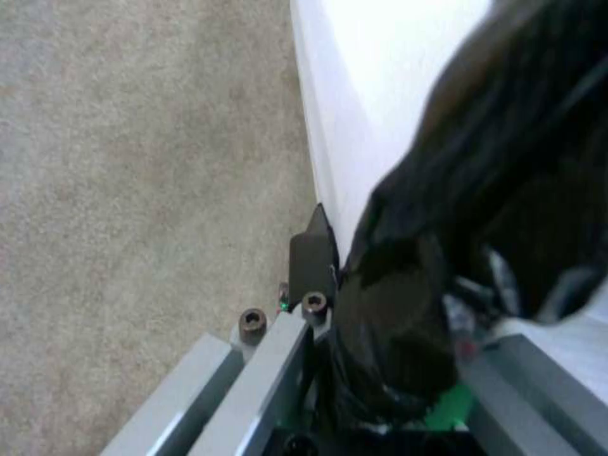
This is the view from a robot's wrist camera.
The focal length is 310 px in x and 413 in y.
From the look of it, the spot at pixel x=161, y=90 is 28.3cm from the camera.
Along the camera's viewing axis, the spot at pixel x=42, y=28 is 23.2cm out.
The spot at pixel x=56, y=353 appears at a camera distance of 24.5cm.
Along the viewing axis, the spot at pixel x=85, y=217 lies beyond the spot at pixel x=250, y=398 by 18.3cm.
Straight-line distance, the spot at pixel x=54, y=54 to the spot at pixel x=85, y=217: 9.7cm.
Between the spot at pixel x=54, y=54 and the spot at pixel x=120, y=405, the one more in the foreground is the spot at pixel x=54, y=54.
